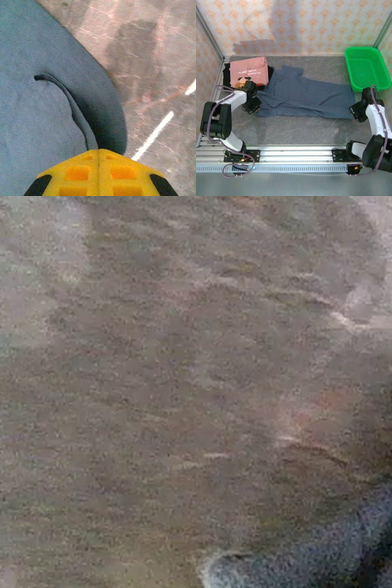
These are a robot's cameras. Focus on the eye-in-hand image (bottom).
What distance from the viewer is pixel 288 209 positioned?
0.076m

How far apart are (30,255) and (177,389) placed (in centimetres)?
2.1

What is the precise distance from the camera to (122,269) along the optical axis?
78mm

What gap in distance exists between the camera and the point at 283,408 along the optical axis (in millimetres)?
82

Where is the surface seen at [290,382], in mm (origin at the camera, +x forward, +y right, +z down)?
(81, 11, -1)

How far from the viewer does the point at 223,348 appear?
80 millimetres

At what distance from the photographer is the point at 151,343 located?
8.0 centimetres

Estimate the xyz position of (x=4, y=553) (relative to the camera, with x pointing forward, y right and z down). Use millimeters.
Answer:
(87, -23, 20)

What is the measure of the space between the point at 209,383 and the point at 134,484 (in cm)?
1.5

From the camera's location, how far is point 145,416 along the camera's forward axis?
8.2 cm

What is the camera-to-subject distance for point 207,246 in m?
0.077

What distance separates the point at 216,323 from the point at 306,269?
12 mm

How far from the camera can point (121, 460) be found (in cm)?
8.4

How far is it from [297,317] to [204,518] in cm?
2.7

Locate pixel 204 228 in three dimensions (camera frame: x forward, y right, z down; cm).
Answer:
(7.6, 0.1, -1.7)

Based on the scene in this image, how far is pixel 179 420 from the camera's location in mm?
82

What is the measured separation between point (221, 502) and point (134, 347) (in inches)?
0.85
